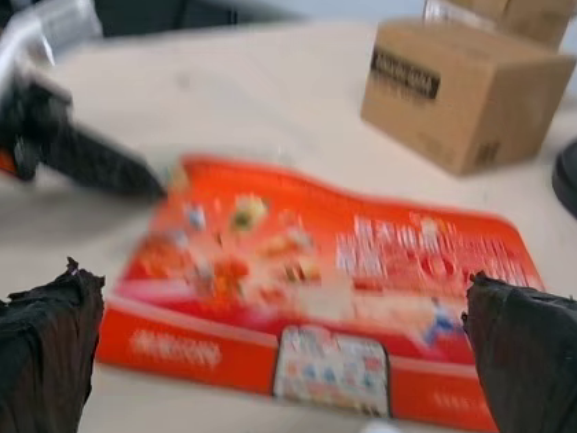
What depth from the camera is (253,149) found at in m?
0.430

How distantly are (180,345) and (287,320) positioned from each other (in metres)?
0.055

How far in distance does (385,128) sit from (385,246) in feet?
0.572

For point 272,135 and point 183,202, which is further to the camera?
point 272,135

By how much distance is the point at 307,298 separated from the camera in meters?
0.284

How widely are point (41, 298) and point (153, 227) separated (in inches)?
9.66

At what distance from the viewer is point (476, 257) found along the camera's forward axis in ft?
1.086

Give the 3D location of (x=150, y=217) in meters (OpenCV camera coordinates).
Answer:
(-0.087, 0.001, 0.333)

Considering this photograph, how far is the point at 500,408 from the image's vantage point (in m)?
0.090

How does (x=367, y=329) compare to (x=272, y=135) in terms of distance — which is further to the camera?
(x=272, y=135)

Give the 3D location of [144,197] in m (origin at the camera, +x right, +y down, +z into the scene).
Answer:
(-0.093, -0.013, 0.345)

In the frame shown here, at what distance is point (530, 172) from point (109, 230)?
1.057 ft

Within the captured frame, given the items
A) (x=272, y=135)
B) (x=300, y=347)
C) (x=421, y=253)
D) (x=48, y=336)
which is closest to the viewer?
(x=48, y=336)

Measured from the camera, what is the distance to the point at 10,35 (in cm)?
27.5

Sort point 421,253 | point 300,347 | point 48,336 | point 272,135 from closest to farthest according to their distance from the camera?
point 48,336 < point 300,347 < point 421,253 < point 272,135

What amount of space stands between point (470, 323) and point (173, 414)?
15.5 centimetres

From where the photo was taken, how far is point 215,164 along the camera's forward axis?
1.239 ft

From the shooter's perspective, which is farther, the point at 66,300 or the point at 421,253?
the point at 421,253

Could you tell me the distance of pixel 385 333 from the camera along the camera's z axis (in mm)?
270

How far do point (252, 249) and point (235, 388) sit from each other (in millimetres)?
99

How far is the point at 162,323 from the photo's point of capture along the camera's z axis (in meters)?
0.257

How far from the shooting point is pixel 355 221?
13.72 inches

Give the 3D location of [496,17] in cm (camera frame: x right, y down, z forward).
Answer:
(17.6, -16.9, 49.4)
